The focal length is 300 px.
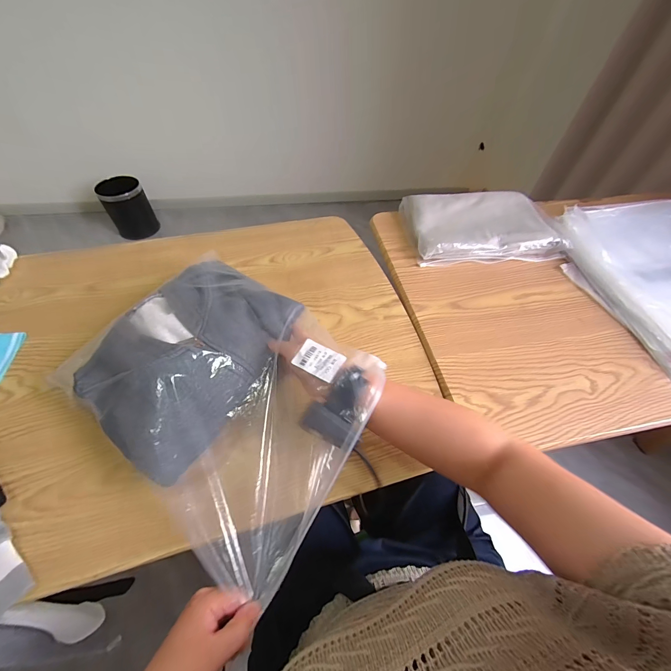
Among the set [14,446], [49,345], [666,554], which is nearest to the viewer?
[666,554]

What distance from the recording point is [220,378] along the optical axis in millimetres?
383

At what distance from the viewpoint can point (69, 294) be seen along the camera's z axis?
56.3 cm

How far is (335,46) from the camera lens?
1826 millimetres

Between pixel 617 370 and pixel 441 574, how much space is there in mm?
488

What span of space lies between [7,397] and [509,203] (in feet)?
3.364

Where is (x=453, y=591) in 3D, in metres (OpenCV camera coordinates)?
(0.092, 0.200, 0.234)

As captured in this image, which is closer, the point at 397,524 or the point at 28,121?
the point at 397,524

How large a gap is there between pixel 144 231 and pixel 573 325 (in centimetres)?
212.7

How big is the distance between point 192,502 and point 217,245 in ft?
1.733

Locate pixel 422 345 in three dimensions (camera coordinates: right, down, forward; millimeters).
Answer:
(152, 18, 524)

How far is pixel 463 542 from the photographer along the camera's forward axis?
0.485 meters

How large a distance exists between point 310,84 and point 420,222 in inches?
79.45

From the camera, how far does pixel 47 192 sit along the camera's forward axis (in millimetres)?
1899

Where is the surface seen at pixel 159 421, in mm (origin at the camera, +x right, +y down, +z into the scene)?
(-204, 99, 349)

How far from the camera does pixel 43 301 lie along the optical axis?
21.62 inches

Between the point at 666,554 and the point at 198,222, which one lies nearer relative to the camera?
the point at 666,554

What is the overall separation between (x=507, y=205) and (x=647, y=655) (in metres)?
0.775

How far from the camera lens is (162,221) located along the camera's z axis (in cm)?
198.4

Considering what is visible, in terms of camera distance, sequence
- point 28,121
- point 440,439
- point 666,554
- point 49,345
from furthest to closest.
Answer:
1. point 28,121
2. point 49,345
3. point 440,439
4. point 666,554

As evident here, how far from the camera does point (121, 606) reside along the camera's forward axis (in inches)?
31.91

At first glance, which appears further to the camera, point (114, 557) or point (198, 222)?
point (198, 222)

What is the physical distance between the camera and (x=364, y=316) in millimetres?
555
